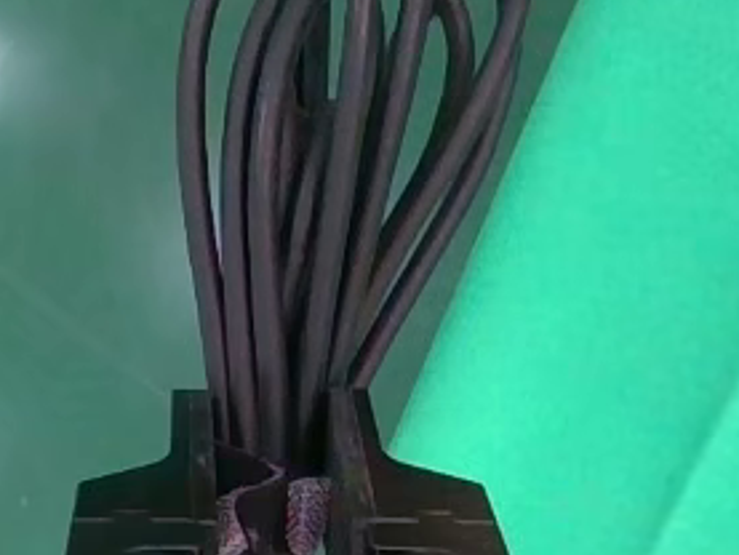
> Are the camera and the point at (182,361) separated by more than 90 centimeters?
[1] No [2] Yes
[1]
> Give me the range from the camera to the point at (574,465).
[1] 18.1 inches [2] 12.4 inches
[1]
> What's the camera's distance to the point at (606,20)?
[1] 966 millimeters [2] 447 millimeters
[2]
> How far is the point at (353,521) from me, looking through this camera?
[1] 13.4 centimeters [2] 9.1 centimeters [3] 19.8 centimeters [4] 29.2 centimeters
[1]
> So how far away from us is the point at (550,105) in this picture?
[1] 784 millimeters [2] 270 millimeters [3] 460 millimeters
[3]
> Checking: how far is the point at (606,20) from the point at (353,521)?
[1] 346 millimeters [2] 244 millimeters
[1]
